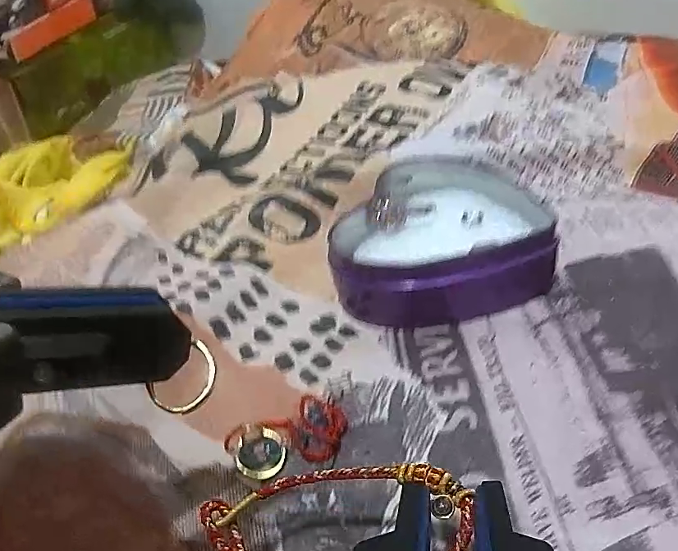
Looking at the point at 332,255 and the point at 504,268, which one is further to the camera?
the point at 332,255

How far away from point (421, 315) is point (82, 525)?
0.159 m

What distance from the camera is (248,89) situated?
1.901 ft

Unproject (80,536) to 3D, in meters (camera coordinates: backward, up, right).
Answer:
(-0.147, -0.085, -0.098)

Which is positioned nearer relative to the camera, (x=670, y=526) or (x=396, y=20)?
(x=670, y=526)

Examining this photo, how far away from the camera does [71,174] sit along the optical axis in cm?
68.4

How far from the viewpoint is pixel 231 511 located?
15.4 cm

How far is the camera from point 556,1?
1.145 metres

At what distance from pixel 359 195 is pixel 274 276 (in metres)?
0.073

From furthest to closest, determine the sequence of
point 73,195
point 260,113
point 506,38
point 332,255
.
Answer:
1. point 506,38
2. point 73,195
3. point 260,113
4. point 332,255

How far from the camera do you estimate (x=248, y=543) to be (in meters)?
0.145

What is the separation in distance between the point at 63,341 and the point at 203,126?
304 millimetres

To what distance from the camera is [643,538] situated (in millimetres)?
115

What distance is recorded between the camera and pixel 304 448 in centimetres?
17.2

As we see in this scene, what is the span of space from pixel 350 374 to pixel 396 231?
76mm

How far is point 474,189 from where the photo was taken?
255 millimetres

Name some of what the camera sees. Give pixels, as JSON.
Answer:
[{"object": "red-and-gold braided cord bracelet", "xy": [311, 489]}, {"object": "gold hoop earring", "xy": [181, 383]}]

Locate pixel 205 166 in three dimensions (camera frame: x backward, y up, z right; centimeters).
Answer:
(-33.9, 7.7, -9.4)
